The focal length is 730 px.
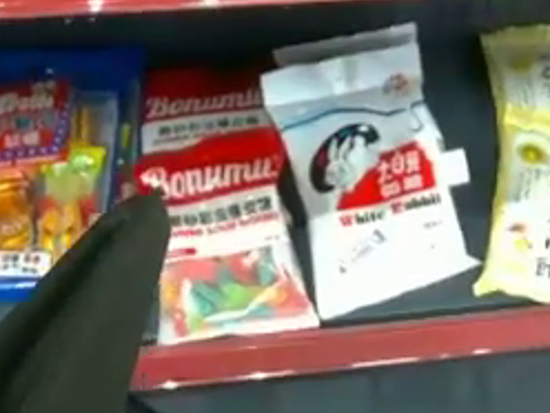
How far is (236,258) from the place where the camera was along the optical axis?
59.6 cm

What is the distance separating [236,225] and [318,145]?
95 mm

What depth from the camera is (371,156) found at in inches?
24.02

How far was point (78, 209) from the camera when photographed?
62.3 centimetres

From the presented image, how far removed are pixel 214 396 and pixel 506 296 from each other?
0.490 metres

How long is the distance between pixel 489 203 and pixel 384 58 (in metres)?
0.156

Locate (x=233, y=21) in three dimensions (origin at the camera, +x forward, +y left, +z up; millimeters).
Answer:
(692, 34, 168)

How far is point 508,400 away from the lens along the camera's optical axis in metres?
0.912

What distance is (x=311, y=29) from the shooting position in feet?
2.293

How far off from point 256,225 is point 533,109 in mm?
276

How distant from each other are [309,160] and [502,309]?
20.0 centimetres

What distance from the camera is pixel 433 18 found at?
69.8cm

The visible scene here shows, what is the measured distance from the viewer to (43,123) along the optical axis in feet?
2.162

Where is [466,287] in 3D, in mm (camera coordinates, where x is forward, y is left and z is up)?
(585, -158, -67)

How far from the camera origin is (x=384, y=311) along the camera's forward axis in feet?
1.917

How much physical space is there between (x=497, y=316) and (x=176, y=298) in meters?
0.259

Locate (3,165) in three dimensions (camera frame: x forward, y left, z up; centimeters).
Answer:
(64.4, 21.8, 3.2)

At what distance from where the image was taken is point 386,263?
589 mm
